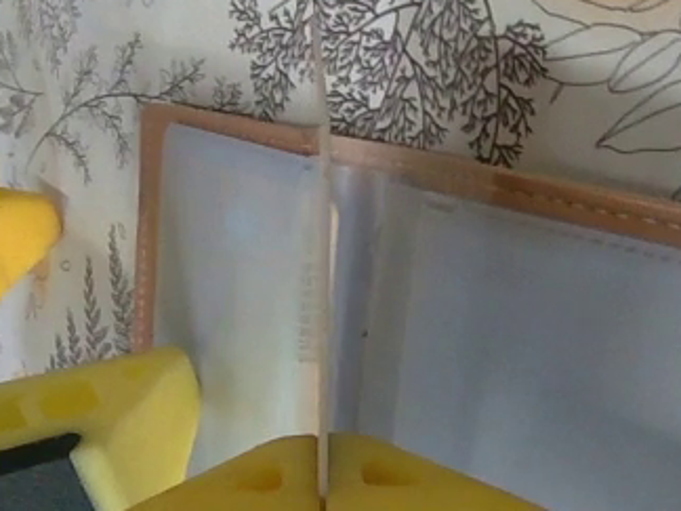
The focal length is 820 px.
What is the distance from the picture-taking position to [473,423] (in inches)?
4.84

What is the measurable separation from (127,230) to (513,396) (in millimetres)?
124

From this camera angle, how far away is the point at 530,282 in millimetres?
114

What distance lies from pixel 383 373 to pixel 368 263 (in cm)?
1.8

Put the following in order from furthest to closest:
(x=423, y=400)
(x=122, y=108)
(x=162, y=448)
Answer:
(x=122, y=108) → (x=162, y=448) → (x=423, y=400)

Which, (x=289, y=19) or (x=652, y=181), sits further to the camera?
(x=289, y=19)

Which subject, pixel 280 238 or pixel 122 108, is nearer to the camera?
pixel 280 238

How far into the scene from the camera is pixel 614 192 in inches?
4.10

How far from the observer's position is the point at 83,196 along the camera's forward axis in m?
0.230

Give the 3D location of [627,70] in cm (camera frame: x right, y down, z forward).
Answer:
(3.6, -2.3, 10.3)

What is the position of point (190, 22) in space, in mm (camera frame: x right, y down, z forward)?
(-34, -53, 182)

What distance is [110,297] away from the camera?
0.718 feet

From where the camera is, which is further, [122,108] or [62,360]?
[62,360]

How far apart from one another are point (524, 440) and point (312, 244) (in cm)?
5.1

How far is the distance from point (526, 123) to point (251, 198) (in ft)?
0.210

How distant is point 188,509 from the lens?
0.075 m

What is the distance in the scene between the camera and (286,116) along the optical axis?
157mm

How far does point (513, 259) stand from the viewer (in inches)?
4.56

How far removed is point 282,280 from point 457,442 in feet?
0.152

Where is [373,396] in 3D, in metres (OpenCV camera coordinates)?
(0.005, 0.023, 0.139)

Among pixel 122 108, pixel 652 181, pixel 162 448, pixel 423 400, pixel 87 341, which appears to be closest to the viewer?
pixel 652 181

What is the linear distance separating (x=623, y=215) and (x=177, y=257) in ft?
0.356

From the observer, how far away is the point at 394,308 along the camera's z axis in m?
0.134
